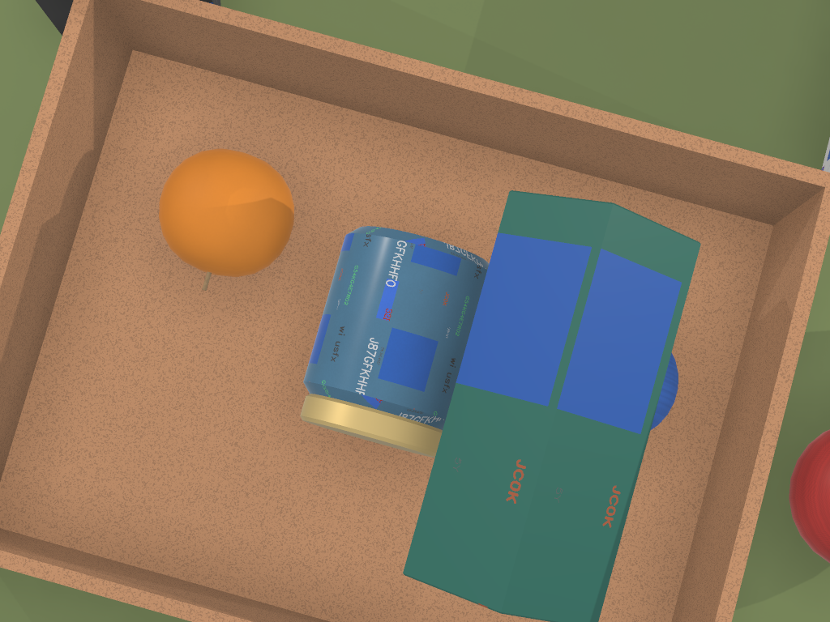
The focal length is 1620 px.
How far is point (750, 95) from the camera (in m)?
0.94
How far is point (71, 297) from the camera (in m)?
0.93
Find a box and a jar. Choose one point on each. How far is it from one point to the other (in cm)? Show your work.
Box: at (552, 408), depth: about 77.4 cm
Jar: at (392, 338), depth: about 83.7 cm
Gap in the image plane: about 8.4 cm
Depth gap = 83.7 - 77.4 = 6.3 cm
Total distance = sqrt(gap in the image plane^2 + depth gap^2) = sqrt(8.4^2 + 6.3^2) = 10.5 cm
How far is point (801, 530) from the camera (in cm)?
87.5
